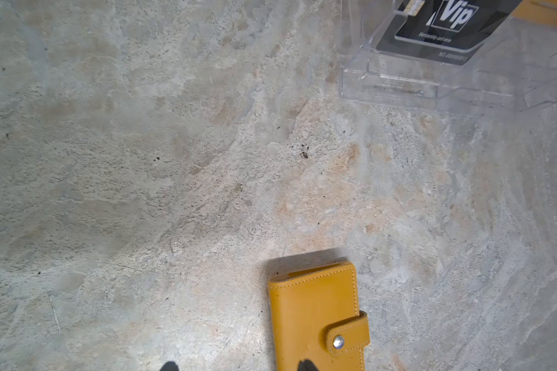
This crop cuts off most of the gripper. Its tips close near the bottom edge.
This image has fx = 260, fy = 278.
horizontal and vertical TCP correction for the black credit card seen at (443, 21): right: 141 mm / up: 123 mm
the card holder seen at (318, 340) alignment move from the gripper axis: right: 59 mm / down: 75 mm
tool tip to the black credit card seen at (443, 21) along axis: 158 mm
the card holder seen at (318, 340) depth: 197 mm
